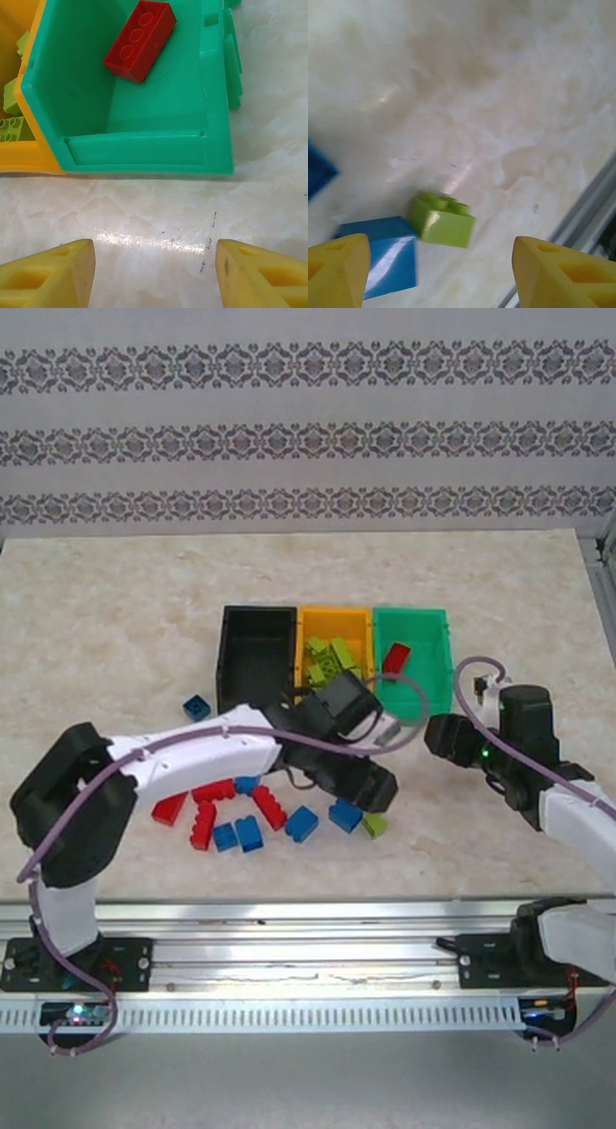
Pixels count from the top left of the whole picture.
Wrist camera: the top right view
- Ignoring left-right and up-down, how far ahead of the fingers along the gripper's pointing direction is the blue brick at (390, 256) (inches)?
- 1.1 inches
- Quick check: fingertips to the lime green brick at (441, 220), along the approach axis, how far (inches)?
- 1.8 inches
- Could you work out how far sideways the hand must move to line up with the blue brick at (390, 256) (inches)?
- 1.1 inches to the left
